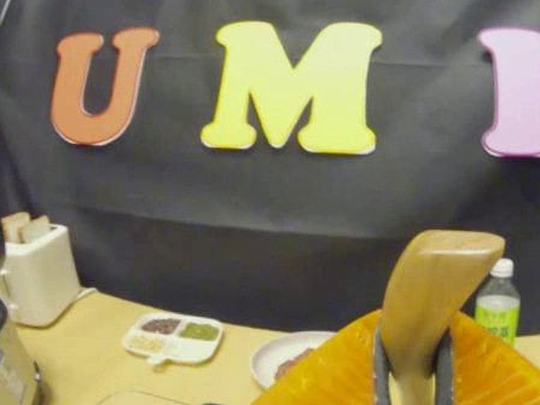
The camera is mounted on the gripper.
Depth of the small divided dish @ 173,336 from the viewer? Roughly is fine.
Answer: 0.64 m
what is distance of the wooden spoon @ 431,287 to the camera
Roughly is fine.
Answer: 0.11 m
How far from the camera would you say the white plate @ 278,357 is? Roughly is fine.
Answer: 0.58 m
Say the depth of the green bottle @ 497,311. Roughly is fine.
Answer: 0.43 m
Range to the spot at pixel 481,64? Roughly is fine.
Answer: 0.64 m
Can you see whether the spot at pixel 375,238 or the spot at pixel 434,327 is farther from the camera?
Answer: the spot at pixel 375,238
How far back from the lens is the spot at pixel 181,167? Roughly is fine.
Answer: 0.83 m
